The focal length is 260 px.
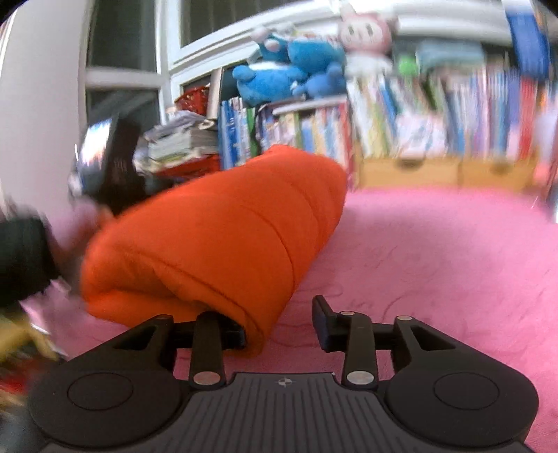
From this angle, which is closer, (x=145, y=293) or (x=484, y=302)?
(x=145, y=293)

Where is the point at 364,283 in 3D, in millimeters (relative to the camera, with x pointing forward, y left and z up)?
(215, -68, -37)

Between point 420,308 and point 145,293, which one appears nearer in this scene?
point 145,293

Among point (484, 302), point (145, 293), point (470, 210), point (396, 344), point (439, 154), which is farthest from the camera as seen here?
point (439, 154)

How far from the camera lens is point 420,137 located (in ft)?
1.63

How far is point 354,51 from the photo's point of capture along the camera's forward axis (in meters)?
0.56

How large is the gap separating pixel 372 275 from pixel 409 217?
0.640 feet

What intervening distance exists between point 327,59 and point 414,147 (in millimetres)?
307

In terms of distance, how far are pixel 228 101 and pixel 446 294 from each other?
673 mm

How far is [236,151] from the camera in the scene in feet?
2.19

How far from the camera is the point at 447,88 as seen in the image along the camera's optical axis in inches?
17.91

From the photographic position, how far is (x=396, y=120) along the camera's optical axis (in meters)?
0.50

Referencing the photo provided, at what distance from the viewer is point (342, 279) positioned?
0.23m

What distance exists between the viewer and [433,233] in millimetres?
299

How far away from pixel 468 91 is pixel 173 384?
69.8 centimetres

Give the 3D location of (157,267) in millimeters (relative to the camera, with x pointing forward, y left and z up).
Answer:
(100, 54, -11)

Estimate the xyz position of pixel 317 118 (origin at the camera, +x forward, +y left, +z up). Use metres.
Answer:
(0.608, -0.081, 0.310)

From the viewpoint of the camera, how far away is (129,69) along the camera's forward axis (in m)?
0.71

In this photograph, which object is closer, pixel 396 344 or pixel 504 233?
pixel 396 344

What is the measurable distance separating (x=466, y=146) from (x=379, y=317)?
53.9 centimetres

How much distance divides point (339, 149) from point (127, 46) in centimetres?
98.2

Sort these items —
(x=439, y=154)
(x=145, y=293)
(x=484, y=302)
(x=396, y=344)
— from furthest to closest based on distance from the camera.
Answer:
(x=439, y=154) → (x=484, y=302) → (x=145, y=293) → (x=396, y=344)

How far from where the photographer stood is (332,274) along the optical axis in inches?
9.48
